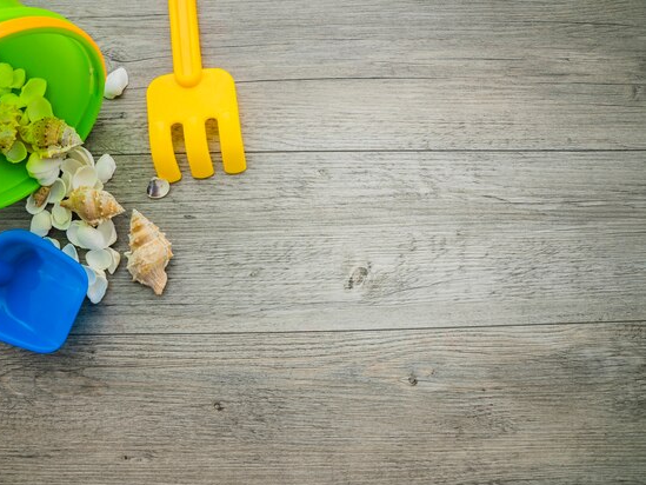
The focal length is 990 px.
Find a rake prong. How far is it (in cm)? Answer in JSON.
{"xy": [164, 151], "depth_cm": 72.0}
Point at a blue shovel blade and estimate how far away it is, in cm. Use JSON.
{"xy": [27, 293], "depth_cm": 72.9}
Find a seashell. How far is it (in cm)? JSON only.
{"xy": [147, 253], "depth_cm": 70.9}
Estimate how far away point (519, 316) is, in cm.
73.3
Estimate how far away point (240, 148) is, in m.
0.723
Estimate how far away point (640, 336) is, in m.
0.734
